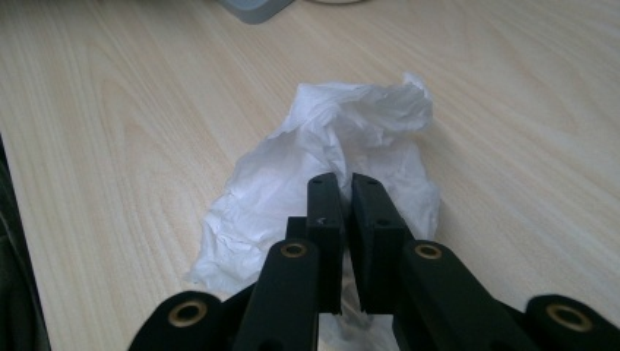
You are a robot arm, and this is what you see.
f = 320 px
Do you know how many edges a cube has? A cube has 12 edges.
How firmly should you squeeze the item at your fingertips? Lightly, as it could tear
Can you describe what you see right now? My black gripper fingers are over a crumpled white tissue-like sheet on a light wood-grain tabletop, with part of a grey object at the top edge.
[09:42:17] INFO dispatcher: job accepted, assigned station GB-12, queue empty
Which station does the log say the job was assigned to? The job was assigned to station GB-12.
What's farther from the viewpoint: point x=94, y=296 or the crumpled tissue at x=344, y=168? point x=94, y=296
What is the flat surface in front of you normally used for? Working at or putting things on
